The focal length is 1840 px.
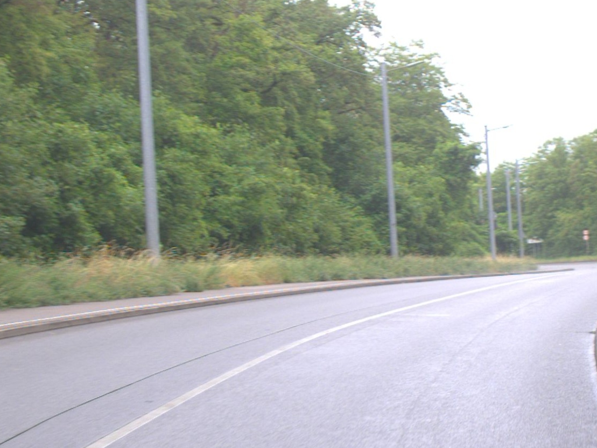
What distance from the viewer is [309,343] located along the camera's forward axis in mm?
23510

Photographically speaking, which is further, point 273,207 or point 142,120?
point 273,207

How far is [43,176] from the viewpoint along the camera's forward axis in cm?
4120

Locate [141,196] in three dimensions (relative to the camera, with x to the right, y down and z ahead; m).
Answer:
(-4.04, -0.71, 47.38)

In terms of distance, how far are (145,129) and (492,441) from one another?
4022 cm

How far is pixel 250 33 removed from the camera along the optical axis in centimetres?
7432

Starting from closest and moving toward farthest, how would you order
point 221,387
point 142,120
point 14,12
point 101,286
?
point 221,387 < point 101,286 < point 14,12 < point 142,120

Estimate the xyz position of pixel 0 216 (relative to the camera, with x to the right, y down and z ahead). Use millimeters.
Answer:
(-5676, -153, 35028)

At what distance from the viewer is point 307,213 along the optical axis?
234ft

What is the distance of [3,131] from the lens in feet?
119

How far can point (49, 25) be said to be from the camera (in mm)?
52310

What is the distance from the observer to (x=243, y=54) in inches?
2895

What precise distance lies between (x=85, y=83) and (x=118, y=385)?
37.5m

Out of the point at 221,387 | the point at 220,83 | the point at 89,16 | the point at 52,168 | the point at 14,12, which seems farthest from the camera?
the point at 220,83

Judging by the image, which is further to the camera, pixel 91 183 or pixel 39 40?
pixel 39 40

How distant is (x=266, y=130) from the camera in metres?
73.5

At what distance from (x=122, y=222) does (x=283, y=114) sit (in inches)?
1063

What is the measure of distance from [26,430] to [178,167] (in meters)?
39.6

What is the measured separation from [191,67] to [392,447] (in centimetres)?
5172

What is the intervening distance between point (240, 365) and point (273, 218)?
43963 millimetres

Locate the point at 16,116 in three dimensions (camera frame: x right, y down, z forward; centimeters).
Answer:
(-610, -233, 3994)

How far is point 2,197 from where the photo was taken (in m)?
35.7

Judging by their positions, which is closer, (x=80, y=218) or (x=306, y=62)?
(x=80, y=218)
